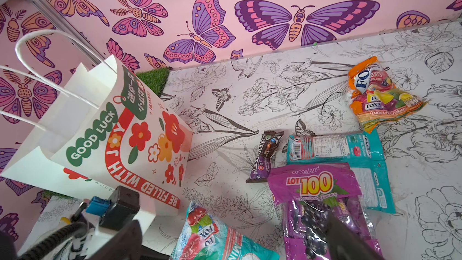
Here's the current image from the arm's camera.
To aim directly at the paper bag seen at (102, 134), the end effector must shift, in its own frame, down.
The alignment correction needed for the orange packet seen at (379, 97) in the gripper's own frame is 0.277 m to the right and 0.026 m down.
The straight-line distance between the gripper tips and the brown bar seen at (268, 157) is 0.318 m.
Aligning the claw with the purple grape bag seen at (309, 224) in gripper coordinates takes 0.110 m to the right and 0.157 m down.
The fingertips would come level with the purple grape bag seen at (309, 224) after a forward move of 0.122 m.
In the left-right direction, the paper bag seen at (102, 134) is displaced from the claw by 0.183 m to the left.
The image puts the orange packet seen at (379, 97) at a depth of 0.354 m.
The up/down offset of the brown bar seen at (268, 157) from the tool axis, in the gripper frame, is 0.151 m down.
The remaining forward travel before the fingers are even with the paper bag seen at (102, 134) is 0.161 m.
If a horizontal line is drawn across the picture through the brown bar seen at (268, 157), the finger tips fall below it.
